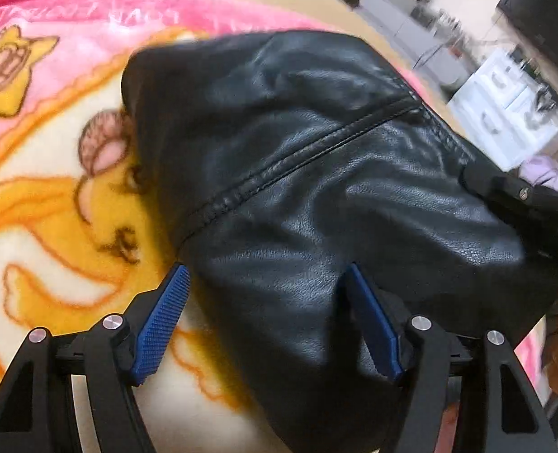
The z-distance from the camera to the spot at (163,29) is 285 millimetres.
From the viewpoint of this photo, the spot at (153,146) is 150 millimetres away.
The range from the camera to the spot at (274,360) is 113 millimetres.
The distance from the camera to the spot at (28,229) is 126 millimetres.
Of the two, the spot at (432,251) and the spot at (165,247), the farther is the spot at (165,247).
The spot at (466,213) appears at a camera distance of 130 millimetres.
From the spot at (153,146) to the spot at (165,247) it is 64 millimetres.
